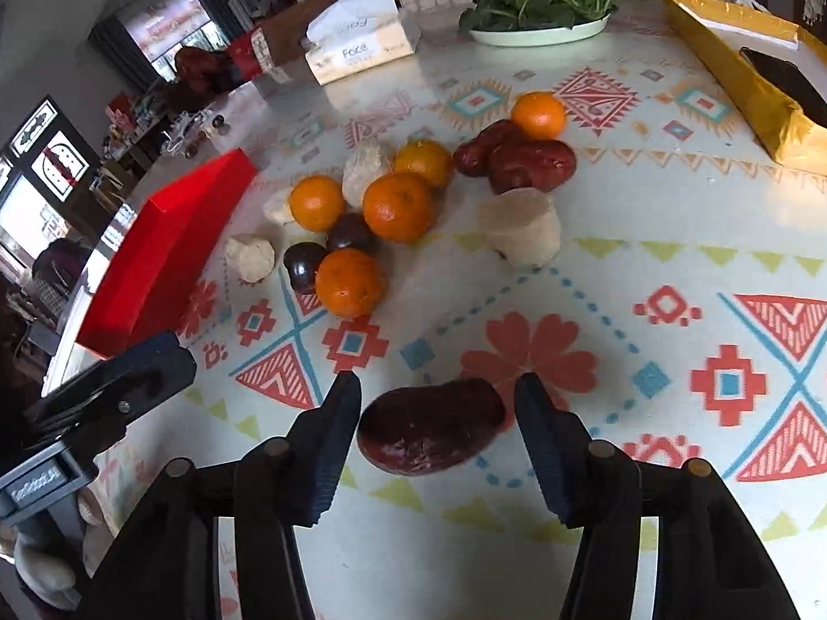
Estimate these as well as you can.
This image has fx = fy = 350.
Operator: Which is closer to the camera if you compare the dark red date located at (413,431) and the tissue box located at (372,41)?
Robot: The dark red date.
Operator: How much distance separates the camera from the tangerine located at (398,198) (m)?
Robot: 0.164 metres, roughly.
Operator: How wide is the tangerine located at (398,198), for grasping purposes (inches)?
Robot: 1.4 inches, roughly.
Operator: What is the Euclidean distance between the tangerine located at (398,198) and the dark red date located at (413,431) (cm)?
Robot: Somewhere around 10.7 centimetres.
